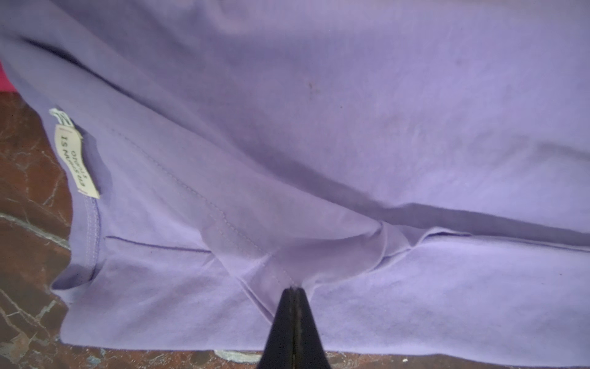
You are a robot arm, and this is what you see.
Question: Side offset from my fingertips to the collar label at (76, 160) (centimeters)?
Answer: 12.0 centimetres to the left

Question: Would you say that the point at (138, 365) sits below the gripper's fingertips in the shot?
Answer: yes

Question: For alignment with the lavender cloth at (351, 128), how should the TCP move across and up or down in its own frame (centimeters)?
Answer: 3.2 centimetres to the right and 6.3 centimetres up

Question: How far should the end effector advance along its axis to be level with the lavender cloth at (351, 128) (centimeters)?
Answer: 5.0 centimetres

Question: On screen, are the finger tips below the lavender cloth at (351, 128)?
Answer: yes

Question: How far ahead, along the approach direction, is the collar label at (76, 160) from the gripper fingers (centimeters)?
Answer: 4.8 centimetres

